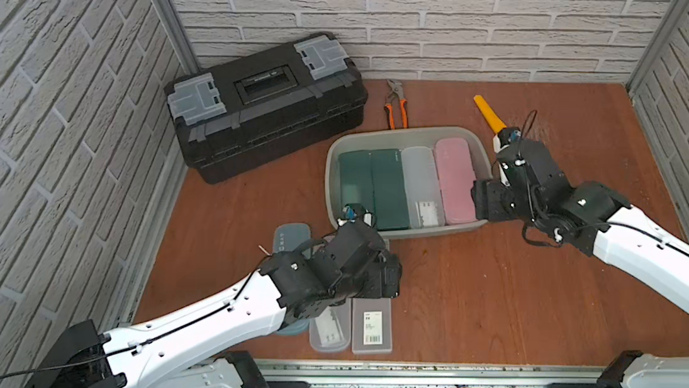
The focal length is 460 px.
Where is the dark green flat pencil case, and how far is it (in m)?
(389, 200), 0.979 m
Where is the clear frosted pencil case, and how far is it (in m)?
(421, 198), 0.999 m
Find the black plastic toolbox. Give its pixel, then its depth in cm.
(235, 120), 93.0 cm
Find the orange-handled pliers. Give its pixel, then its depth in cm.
(396, 96), 119.9 cm
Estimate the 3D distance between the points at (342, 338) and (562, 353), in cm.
39.6
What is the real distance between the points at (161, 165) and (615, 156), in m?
1.092
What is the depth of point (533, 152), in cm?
60.0
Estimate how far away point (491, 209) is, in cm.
72.3
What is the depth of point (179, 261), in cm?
93.1
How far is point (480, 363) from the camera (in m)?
0.812
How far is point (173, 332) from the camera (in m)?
0.466
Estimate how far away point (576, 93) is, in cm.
123.0
